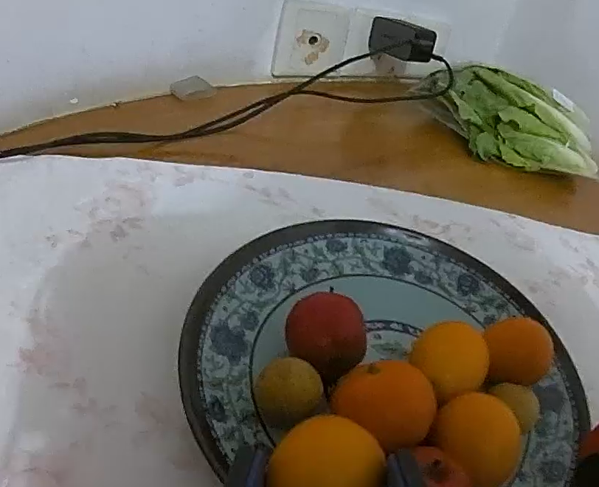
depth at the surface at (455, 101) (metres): 0.417
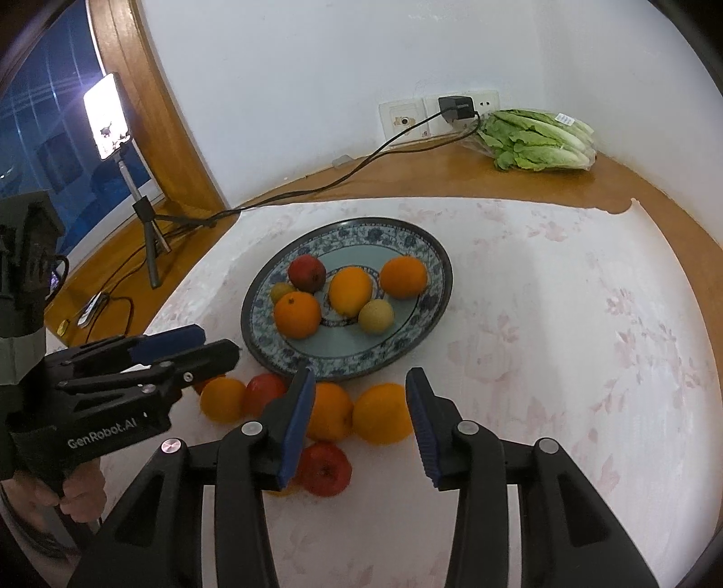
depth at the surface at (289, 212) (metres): 0.375
